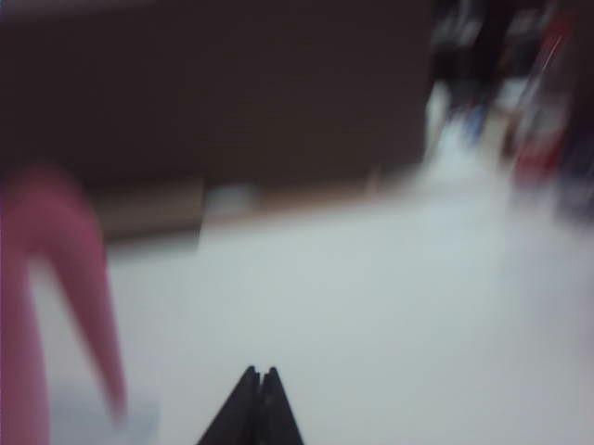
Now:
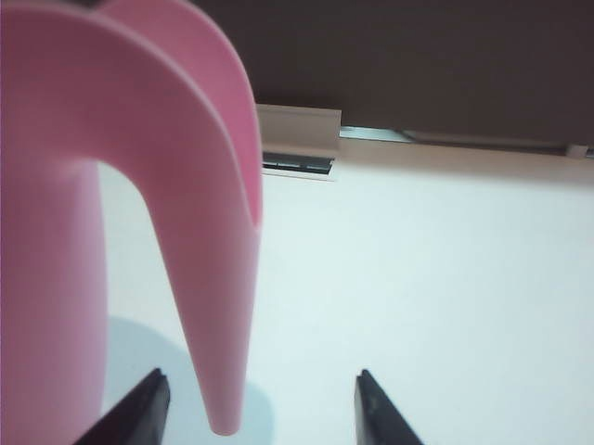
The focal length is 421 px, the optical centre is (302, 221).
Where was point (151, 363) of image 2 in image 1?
[79, 395]
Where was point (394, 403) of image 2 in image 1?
on the gripper
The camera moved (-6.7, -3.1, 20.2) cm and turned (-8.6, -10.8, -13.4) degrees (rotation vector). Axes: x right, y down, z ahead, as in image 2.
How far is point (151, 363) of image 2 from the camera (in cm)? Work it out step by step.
In image 1: (79, 395)
Lens distortion: small
With the camera's turn undone = (79, 395) rotated by (8.6, 10.8, 13.4) degrees = (156, 274)
Parallax in y = 274 - 363 = -89 px
Pixels from centre = 274 - 221 = 53 px
Depth = (focal length * move down - pixels from centre * move ahead) / parallax = (421 * (-3.1) - 53 * 20.2) / (-89) = (-1305.1 - 1070.6) / (-89) = -2375.7 / (-89) = 26.7 cm
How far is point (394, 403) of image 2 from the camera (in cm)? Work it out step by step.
In image 1: it moves with the camera, so can't triangulate
Depth: about 8.5 cm
